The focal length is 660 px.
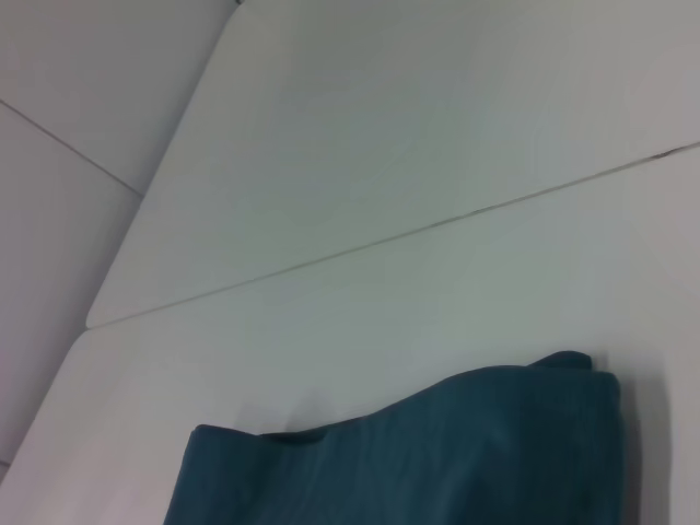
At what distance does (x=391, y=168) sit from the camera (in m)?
0.513

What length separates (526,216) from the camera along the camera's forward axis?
1.259 ft

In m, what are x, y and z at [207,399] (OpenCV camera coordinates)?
(-0.118, 0.107, 0.526)

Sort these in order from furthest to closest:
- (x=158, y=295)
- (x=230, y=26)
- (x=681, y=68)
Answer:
1. (x=230, y=26)
2. (x=158, y=295)
3. (x=681, y=68)

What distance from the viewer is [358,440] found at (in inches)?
13.80

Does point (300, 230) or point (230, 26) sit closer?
point (300, 230)

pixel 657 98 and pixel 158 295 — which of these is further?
pixel 158 295

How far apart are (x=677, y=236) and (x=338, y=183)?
30.4 cm

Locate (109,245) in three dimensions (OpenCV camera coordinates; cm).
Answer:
(-33.5, -2.6, 90.7)

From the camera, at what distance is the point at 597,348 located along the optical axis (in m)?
0.307

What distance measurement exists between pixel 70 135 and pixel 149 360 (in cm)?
40.8

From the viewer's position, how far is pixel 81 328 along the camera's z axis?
86.0 cm

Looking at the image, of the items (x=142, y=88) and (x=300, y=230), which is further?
(x=142, y=88)

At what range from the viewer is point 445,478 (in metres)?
0.281

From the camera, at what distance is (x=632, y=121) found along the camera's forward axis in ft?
1.197

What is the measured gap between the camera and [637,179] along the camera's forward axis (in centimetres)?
34.2

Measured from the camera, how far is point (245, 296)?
570 millimetres

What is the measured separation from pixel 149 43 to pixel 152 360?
1.831 feet

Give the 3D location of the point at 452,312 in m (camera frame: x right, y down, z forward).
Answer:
(0.056, 0.028, 0.385)

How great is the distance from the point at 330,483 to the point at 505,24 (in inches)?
14.09

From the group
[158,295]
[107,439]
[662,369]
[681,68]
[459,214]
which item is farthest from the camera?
[158,295]

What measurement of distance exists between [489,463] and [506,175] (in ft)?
0.659

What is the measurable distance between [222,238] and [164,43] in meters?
0.482
